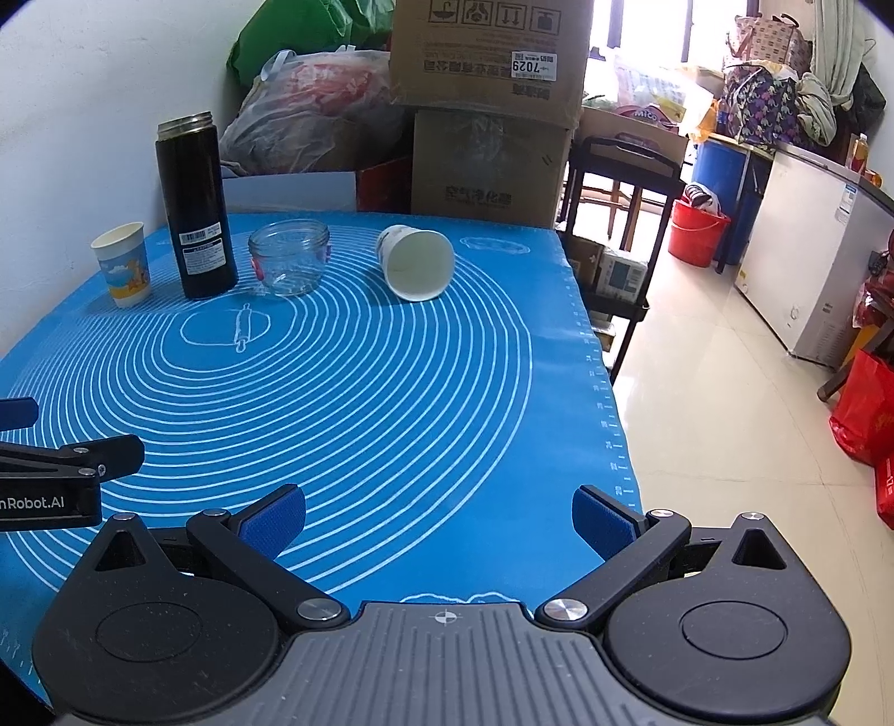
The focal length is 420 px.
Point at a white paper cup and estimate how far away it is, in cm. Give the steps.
Location: (417, 261)
Edge pixels: (379, 263), (454, 263)
Span in pixels = 454 - 379 = 75 px
Physical span ≈ 7.1 cm
Distance = focal length * physical span / span in pixels = 420 * 7.1 / 75 = 39.8 cm
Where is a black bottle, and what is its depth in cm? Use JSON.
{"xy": [188, 154], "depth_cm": 29.0}
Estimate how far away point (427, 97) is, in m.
0.462
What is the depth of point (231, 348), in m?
0.322
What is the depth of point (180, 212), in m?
0.321
